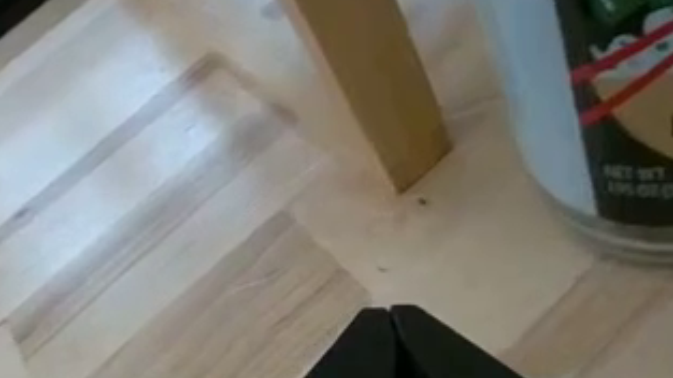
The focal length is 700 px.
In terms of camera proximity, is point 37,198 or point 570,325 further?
point 37,198

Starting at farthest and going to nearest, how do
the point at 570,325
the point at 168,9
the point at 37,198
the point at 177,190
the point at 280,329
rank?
the point at 168,9 → the point at 37,198 → the point at 177,190 → the point at 280,329 → the point at 570,325

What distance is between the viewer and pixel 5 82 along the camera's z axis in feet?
1.01

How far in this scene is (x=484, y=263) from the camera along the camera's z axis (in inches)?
6.01

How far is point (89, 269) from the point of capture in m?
0.20

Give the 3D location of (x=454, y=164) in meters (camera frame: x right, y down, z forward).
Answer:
(0.029, -0.006, 0.175)

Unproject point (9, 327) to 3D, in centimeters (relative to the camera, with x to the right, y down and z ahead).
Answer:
(-9.7, 4.1, 20.0)

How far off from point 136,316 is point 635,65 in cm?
13.6

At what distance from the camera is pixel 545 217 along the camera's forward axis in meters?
0.15

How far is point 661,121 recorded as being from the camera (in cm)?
11.0

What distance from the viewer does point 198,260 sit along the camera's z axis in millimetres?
187

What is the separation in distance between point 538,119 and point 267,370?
0.264 feet

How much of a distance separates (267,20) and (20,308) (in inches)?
5.05

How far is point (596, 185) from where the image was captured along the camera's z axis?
4.97 inches

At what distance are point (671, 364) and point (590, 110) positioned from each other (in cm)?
4.9

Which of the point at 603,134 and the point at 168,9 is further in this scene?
the point at 168,9

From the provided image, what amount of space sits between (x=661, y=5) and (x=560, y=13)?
13 millimetres

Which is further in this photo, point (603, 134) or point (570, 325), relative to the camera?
point (570, 325)

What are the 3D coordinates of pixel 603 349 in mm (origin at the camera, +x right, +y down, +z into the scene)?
(50, 30, 131)

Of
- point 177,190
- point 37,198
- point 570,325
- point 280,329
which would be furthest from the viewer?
point 37,198

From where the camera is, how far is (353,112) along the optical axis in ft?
0.50

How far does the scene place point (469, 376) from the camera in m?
0.08

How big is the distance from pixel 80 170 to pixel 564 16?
7.24 inches
